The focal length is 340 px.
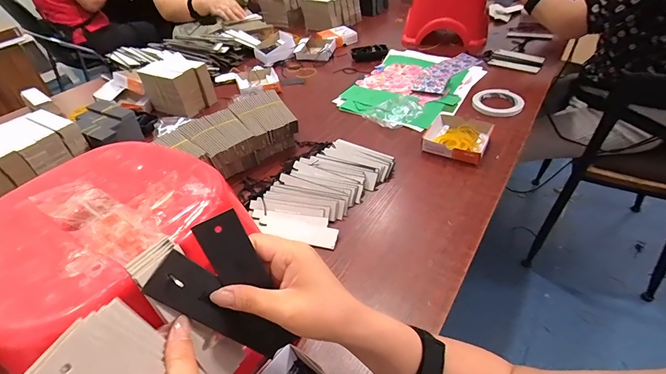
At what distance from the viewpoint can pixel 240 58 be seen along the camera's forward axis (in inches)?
44.36

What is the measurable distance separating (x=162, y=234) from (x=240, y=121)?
18.08 inches

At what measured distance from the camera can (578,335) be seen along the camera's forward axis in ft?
3.541

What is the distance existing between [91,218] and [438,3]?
1070mm

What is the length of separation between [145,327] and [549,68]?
1.088 meters

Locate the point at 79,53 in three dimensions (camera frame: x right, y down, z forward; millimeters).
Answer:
(-1426, -751, 1914)

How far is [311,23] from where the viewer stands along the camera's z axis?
1.321 meters

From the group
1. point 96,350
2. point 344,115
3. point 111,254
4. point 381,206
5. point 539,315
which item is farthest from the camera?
point 539,315

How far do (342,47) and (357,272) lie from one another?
2.937 feet

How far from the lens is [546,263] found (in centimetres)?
132.4

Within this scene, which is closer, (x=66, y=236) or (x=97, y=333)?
(x=97, y=333)

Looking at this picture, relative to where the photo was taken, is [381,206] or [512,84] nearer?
[381,206]

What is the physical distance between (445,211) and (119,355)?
0.471m

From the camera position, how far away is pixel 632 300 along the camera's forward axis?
1213mm

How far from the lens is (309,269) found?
25.4 centimetres

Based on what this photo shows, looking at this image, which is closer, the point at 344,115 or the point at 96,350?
the point at 96,350

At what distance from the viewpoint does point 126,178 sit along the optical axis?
316 millimetres

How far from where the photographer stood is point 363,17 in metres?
1.350

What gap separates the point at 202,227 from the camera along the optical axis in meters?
0.230

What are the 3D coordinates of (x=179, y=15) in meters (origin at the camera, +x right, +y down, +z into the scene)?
(-0.581, -0.650, 1.294)

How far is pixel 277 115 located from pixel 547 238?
1239 millimetres

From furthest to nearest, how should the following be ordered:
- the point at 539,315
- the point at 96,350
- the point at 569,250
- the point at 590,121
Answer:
the point at 569,250, the point at 539,315, the point at 590,121, the point at 96,350

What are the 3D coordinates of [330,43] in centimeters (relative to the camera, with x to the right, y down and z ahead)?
(-0.8, -46.5, 110.5)
